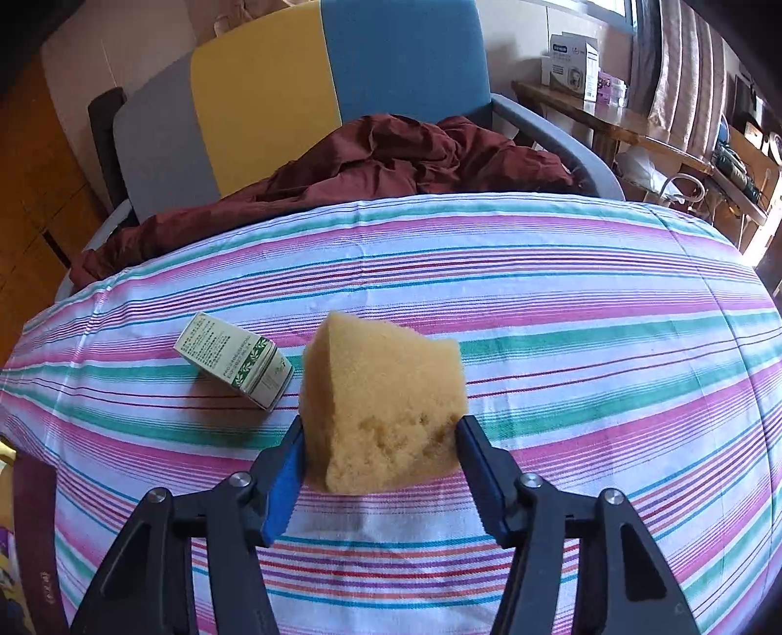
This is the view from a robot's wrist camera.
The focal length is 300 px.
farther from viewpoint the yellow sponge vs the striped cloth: The striped cloth
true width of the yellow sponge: 6.2 centimeters
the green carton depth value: 13.7 centimeters
